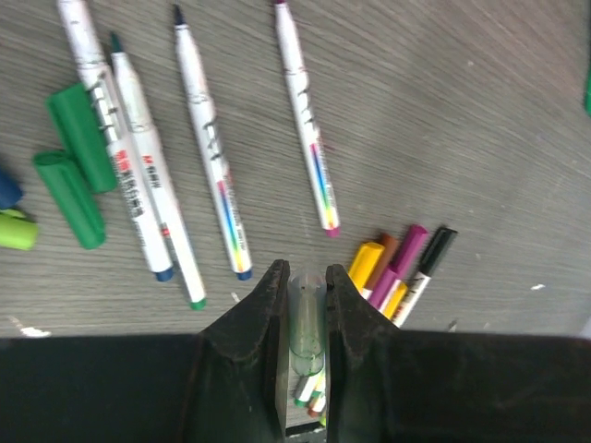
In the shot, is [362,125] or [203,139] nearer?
[203,139]

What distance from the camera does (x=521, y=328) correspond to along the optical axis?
49.6 cm

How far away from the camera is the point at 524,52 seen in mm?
268

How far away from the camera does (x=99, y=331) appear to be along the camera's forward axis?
20.0 centimetres

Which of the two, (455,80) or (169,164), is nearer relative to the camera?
(169,164)

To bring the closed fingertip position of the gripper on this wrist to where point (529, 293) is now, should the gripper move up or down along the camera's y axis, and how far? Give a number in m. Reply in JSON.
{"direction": "down", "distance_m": 0.067}

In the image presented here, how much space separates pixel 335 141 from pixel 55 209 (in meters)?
0.138

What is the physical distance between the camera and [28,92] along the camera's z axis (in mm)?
144

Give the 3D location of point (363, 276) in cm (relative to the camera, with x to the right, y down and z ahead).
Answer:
(4.6, 3.7, 27.0)

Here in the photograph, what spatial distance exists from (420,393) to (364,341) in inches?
1.84

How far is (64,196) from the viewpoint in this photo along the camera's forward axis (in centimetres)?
15.5

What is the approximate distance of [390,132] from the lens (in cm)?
23.9

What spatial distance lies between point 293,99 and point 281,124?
14 millimetres

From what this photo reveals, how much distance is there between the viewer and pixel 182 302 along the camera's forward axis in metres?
0.217

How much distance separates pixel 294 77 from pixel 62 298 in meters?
0.146

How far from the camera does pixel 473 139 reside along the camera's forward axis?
282 millimetres

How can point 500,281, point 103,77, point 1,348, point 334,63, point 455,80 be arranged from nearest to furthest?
point 1,348 < point 103,77 < point 334,63 < point 455,80 < point 500,281

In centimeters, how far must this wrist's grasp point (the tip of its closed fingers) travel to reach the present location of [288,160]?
8.1

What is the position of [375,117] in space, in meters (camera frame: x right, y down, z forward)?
(0.046, -0.060, 0.228)

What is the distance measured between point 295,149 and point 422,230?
0.412 ft

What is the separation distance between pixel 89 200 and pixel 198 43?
0.077 m

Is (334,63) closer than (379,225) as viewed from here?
Yes

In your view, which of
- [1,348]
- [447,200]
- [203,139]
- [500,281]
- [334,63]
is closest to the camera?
[1,348]

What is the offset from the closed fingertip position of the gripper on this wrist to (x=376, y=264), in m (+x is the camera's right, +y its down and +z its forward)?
(0.052, 0.011, 0.125)

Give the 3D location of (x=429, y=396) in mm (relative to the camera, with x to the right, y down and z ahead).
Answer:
(10, 14, 30)

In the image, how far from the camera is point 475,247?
34.8 centimetres

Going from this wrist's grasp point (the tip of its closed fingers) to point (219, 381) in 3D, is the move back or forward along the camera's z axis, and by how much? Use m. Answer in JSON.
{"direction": "back", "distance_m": 0.103}
